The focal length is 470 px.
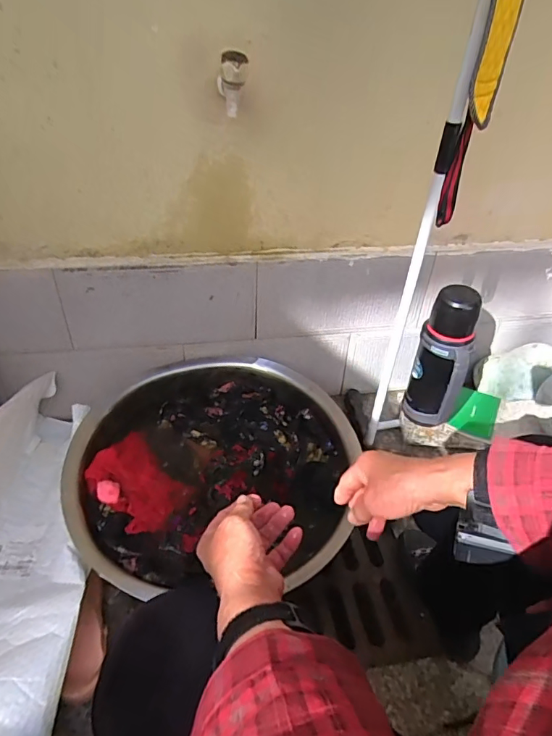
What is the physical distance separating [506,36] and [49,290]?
848 millimetres

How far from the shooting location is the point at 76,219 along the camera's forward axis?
2.797ft

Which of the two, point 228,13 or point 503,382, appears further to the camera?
point 503,382

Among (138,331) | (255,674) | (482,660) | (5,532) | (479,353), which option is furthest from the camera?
(479,353)

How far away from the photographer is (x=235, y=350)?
111.0cm

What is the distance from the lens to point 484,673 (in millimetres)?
762

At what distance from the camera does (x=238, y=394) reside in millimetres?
1091

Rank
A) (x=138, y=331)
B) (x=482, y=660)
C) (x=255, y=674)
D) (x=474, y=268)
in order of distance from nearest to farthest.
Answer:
(x=255, y=674) → (x=482, y=660) → (x=138, y=331) → (x=474, y=268)

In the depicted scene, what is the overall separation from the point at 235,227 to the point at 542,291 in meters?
0.84

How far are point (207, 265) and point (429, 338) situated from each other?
0.49 meters

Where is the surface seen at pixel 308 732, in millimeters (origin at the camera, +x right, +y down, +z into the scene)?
(15, 171, 219)

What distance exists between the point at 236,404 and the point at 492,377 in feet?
2.21

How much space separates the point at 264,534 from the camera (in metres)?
0.48

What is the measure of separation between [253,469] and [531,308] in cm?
91.8

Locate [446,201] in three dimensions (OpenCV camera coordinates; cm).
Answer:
(22.9, -22.4, 62.5)

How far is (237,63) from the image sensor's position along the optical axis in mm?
652

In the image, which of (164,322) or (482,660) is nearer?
(482,660)

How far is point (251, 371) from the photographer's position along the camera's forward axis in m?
1.09

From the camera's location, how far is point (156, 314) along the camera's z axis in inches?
39.40

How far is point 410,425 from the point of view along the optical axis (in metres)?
1.16

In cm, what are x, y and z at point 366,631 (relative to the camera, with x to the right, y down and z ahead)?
(16.0, 46.4, 82.2)

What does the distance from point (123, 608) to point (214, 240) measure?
702 millimetres

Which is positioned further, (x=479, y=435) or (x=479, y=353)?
(x=479, y=353)
